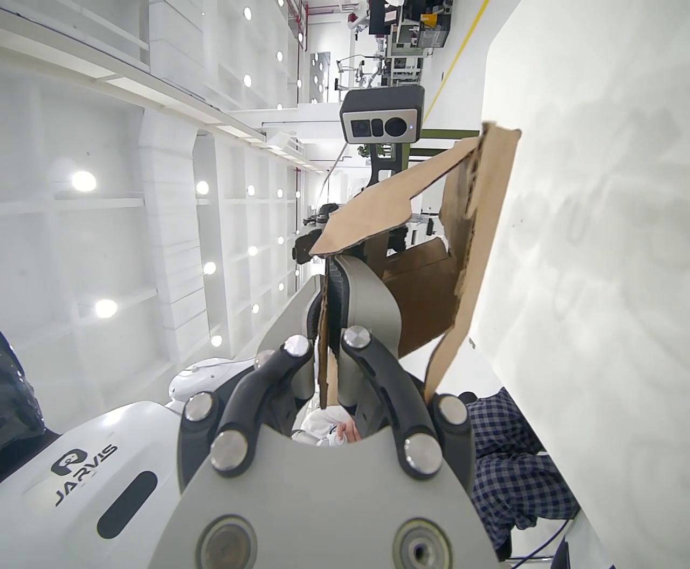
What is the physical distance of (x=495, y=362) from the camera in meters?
0.424

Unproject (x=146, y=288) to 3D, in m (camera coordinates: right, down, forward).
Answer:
(-3.000, 0.230, 3.993)

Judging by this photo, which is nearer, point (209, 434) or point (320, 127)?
point (209, 434)

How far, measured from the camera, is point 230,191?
5.215 meters

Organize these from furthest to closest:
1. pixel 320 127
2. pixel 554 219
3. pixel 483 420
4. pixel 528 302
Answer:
pixel 320 127, pixel 483 420, pixel 528 302, pixel 554 219

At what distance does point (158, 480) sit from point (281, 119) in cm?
600.2

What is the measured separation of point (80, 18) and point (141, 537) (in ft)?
16.359

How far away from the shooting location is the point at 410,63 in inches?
162.16

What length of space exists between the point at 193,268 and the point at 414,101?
4859mm

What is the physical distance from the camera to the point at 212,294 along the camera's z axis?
5101mm

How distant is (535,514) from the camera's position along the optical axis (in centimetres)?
51.2

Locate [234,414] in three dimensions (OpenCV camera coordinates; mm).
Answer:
(-26, 35, 63)

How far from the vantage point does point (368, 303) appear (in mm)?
96

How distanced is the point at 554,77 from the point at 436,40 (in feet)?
13.442

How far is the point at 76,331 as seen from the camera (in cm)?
320.6

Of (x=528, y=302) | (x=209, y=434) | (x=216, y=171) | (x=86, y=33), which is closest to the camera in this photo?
(x=209, y=434)

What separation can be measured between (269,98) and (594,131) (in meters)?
7.089

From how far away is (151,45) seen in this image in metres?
3.426

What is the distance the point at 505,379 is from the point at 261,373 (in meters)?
0.443

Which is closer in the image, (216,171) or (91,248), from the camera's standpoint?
(91,248)

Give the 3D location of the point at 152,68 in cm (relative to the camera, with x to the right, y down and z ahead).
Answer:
(-265.1, -296.5, 346.9)

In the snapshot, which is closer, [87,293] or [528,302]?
[528,302]

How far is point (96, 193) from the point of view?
3293 millimetres
